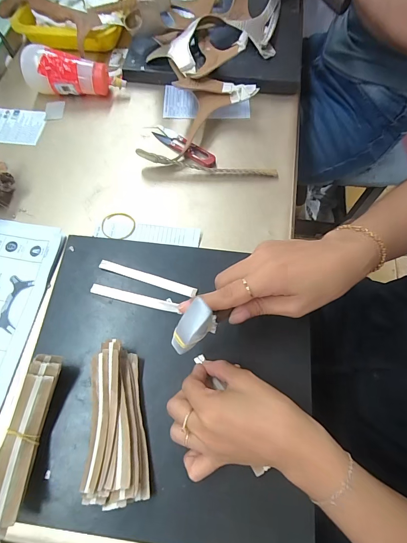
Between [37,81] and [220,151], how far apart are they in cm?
32.1

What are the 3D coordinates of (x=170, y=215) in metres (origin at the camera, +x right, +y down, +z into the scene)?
(-0.046, -0.077, 0.422)

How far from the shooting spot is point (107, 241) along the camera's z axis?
38.4 cm

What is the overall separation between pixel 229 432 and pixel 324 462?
0.245ft

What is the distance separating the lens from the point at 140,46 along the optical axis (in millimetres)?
533

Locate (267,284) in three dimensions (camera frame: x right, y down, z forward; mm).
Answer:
(52, 11, 244)

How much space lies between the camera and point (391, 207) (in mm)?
319

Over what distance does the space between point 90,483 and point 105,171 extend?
398 mm

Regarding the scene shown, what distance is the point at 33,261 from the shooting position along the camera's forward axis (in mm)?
394

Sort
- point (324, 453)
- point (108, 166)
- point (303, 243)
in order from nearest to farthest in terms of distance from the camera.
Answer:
point (324, 453) → point (303, 243) → point (108, 166)

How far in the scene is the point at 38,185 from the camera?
1.469ft

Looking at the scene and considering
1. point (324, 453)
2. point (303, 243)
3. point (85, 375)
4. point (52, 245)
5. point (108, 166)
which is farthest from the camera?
point (108, 166)

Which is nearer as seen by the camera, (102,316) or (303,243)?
(303,243)

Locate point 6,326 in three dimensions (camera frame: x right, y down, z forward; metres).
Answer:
(-0.238, 0.066, 0.359)

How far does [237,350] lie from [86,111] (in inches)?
18.10

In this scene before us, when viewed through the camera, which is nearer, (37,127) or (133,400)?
(133,400)

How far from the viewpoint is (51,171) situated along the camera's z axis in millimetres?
457

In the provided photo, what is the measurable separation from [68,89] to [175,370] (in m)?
0.48

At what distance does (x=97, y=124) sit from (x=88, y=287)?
29.9 centimetres

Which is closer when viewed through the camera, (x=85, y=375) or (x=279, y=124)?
(x=85, y=375)

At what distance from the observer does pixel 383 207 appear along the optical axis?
323 mm

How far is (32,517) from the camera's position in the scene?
0.27 m

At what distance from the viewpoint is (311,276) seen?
251 mm
